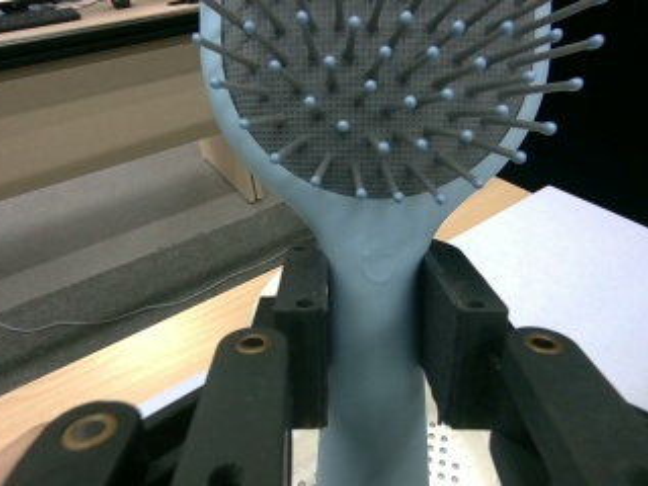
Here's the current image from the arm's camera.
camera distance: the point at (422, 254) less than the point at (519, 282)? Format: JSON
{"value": true}

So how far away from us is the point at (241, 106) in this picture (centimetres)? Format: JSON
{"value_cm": 8.5}

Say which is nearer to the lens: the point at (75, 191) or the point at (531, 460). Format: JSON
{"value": "point at (531, 460)"}

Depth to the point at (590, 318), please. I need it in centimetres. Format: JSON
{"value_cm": 37.2}

